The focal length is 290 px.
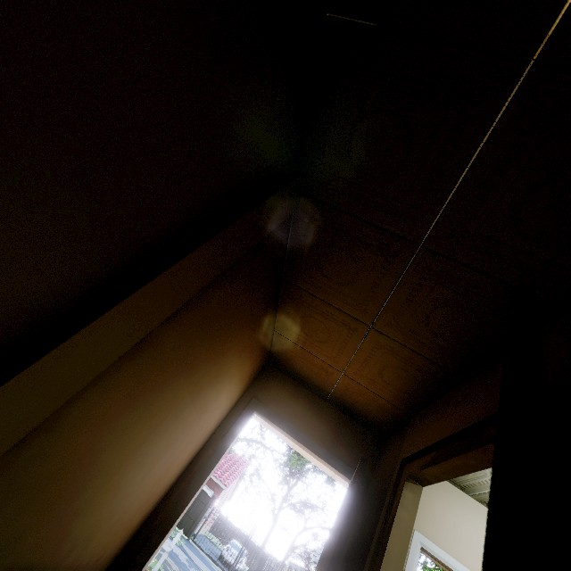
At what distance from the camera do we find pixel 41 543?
1.60 metres

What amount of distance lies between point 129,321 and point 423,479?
265 cm

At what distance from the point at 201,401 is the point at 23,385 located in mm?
1865

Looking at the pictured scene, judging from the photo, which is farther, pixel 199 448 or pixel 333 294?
pixel 199 448

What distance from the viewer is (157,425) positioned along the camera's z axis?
2129 millimetres

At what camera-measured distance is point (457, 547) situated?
317 centimetres

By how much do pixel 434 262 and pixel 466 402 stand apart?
3.71ft

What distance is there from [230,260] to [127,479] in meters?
1.85

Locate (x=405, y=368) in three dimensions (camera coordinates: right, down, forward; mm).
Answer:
(1158, 805, 2756)

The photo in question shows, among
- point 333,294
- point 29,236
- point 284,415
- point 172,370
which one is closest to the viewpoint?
point 29,236

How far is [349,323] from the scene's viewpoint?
281cm

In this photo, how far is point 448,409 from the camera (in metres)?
2.41

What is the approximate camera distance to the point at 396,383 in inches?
117

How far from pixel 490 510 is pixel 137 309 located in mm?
1340

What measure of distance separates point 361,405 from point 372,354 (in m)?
1.09

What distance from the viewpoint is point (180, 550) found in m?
14.8

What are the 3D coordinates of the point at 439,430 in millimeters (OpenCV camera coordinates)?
(1268, 1194, 2352)

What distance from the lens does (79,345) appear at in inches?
43.4

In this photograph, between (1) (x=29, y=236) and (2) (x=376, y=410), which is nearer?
(1) (x=29, y=236)

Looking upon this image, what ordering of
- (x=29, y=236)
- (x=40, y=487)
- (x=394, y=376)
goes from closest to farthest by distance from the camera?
(x=29, y=236), (x=40, y=487), (x=394, y=376)

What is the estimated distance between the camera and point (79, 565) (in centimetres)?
214

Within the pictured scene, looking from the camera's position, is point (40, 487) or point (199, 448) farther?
point (199, 448)

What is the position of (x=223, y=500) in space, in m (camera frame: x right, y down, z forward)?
(-6.16, 21.30, 28.34)
